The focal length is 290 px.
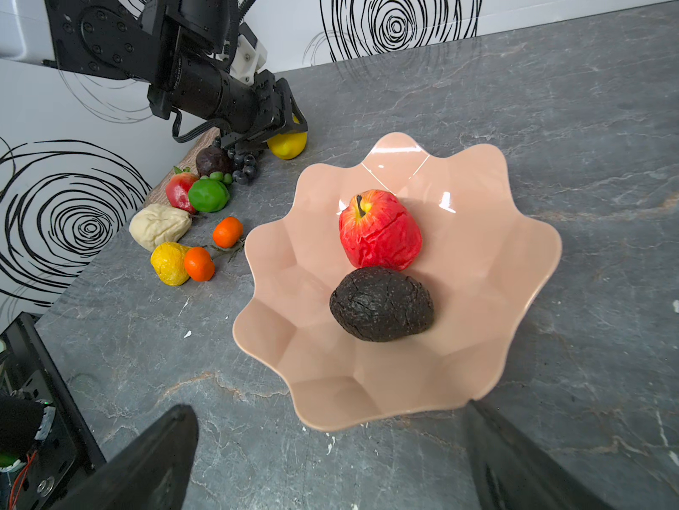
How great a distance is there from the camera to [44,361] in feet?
1.356

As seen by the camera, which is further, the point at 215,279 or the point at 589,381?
the point at 215,279

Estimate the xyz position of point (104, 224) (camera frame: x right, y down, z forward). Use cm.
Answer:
(-51.0, -6.3, 59.6)

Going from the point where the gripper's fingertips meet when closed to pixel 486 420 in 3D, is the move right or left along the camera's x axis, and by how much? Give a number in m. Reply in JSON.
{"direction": "right", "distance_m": 0.047}

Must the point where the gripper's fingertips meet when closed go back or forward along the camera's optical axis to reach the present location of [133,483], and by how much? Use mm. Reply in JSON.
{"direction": "back", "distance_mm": 31}

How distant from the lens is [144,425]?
295 millimetres

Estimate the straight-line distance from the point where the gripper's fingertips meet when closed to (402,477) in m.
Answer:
0.149

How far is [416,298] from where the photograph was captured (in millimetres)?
213

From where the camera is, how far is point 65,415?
33.2 cm

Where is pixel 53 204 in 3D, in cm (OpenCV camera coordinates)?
(-55.1, -9.2, 52.5)

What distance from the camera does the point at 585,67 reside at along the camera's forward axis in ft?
1.123

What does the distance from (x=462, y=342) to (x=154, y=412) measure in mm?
317

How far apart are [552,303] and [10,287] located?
2.682 ft

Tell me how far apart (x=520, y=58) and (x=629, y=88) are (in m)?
0.137

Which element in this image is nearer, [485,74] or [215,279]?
[215,279]

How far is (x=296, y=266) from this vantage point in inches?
11.82

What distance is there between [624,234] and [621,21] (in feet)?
1.010

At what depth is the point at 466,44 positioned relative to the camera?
18.12 inches

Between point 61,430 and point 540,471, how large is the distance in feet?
1.516

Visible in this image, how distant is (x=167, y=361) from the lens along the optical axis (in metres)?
0.331

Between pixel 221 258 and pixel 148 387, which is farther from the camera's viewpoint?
pixel 221 258

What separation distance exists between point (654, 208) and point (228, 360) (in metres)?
0.398

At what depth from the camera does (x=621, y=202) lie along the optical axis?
24.8 centimetres

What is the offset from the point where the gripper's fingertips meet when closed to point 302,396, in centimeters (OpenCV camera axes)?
(-2.1, 4.1, 10.1)

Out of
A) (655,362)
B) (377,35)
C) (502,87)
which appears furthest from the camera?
(377,35)

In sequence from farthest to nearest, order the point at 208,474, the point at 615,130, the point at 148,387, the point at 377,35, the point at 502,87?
the point at 377,35 > the point at 502,87 > the point at 148,387 > the point at 615,130 > the point at 208,474

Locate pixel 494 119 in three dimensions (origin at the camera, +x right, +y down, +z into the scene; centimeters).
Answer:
(18.7, -15.4, 35.2)
